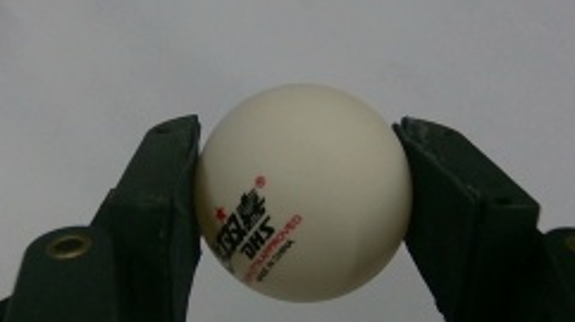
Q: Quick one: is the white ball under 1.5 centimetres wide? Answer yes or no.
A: No
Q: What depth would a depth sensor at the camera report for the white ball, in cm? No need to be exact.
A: ~7 centimetres
